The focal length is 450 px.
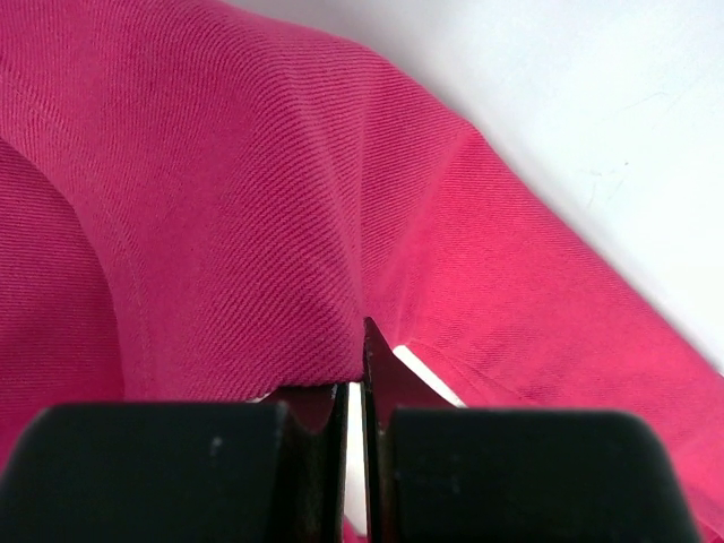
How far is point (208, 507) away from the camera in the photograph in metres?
0.03

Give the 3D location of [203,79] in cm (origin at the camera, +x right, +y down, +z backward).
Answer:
(-4.5, -5.5, -12.5)

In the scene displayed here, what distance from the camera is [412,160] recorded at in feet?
0.60

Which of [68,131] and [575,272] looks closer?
[68,131]

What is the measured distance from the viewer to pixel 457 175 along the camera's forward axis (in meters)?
0.21

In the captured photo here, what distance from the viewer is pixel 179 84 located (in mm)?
127

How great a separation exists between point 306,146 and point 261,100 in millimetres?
19

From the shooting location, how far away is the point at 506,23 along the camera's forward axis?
0.20 m

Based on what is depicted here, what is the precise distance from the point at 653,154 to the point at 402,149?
15.0cm

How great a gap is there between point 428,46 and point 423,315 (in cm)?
13.0

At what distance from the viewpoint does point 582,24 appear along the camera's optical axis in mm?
204

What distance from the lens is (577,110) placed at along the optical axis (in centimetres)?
21.9

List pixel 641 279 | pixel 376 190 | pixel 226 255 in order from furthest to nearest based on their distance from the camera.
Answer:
pixel 641 279, pixel 376 190, pixel 226 255

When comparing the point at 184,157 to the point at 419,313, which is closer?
the point at 184,157

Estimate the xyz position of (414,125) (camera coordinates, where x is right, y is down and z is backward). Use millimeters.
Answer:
(21, -61, -183)

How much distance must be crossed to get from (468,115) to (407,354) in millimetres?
129

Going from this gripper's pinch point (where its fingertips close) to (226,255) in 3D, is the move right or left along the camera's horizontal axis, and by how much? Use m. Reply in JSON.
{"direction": "left", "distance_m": 0.029}

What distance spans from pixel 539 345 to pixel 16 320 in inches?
9.86

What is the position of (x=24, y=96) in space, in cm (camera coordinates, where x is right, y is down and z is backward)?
(-10.2, -5.3, -13.2)

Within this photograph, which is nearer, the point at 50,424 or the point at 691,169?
the point at 50,424

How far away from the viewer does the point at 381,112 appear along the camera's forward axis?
0.17m

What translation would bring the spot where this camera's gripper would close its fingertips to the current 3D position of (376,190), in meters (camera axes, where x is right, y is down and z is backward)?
(0.008, -0.051, -0.026)

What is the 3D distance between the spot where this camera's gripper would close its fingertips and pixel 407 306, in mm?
84

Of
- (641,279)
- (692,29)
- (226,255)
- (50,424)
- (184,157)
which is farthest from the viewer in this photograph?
(641,279)

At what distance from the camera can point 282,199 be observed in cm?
10.7

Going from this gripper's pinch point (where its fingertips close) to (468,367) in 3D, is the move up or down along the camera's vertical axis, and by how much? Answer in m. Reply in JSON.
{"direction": "down", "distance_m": 0.035}

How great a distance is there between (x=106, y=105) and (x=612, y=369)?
0.29 metres
